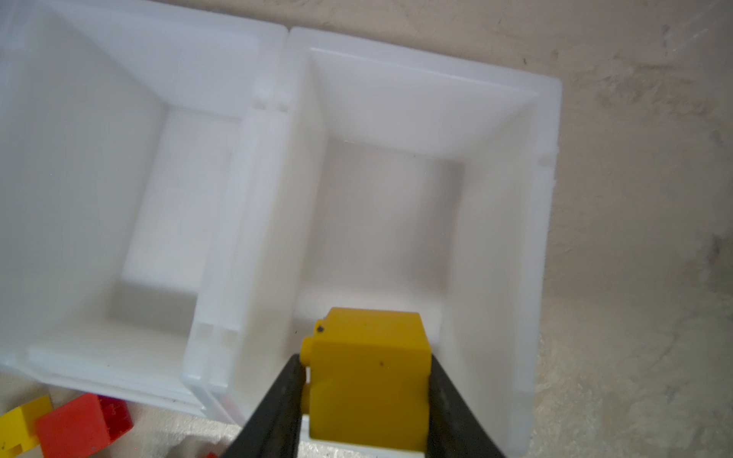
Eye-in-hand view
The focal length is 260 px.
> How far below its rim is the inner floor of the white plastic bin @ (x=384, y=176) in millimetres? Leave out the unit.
76
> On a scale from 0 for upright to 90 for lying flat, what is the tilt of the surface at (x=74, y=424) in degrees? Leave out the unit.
89
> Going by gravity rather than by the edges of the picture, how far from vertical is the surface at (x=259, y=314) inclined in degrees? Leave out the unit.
0
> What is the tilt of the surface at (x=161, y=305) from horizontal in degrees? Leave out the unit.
1
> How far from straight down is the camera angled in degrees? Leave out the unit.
7
